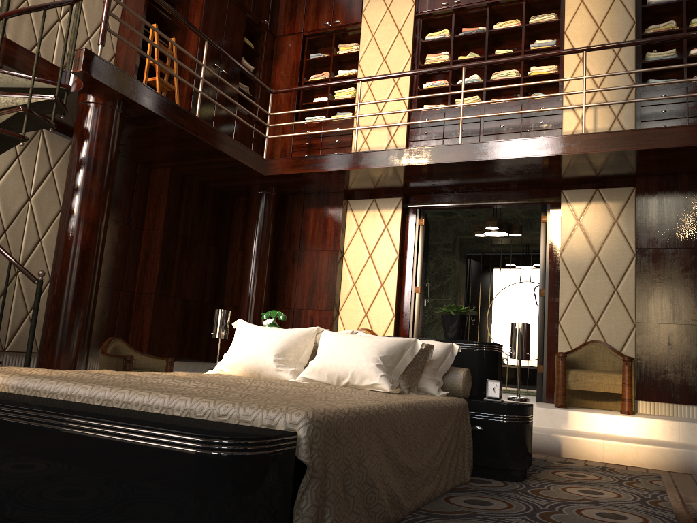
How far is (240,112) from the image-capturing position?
6512 millimetres

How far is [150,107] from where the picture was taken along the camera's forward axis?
175 inches

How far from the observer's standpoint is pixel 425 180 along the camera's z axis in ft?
18.3

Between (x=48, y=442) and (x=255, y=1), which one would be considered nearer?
(x=48, y=442)

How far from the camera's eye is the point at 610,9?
5477 millimetres

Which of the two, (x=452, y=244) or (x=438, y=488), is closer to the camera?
(x=438, y=488)

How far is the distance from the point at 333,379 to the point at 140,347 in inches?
134

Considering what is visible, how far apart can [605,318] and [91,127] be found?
4245 millimetres

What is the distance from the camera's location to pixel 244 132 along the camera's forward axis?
657 centimetres

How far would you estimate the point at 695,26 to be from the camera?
17.3ft

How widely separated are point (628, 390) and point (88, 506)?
404 centimetres

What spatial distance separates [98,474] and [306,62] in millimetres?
6231

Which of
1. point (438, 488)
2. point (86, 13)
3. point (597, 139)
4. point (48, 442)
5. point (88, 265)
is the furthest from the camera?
point (86, 13)

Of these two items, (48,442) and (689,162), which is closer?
(48,442)

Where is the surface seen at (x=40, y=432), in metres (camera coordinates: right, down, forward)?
(-0.76, 0.42, 1.48)

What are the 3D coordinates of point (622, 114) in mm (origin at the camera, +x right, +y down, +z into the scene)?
(2390, -1279, 5265)

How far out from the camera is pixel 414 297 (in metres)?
5.93

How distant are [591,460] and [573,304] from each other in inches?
65.1

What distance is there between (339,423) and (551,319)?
13.6ft

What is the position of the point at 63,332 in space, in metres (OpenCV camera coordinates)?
(-1.86, 0.46, 3.93)

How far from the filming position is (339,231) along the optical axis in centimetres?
611

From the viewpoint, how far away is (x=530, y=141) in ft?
15.8

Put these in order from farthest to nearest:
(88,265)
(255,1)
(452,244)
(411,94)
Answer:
(452,244)
(255,1)
(411,94)
(88,265)
